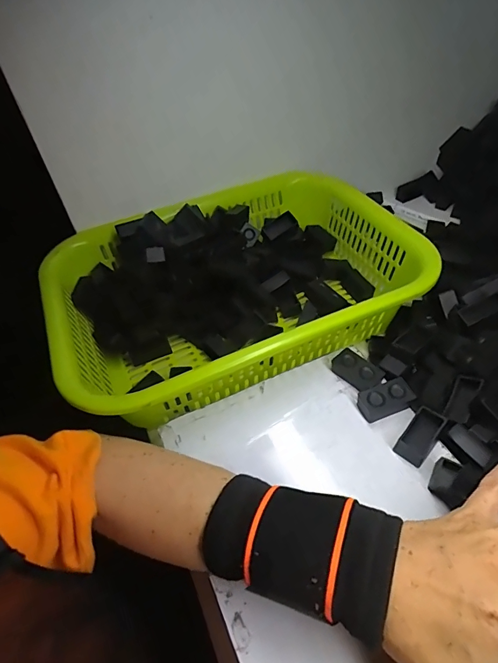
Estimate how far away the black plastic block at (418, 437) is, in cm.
31.3
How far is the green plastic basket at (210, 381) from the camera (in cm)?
43.8
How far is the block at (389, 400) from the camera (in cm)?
33.8
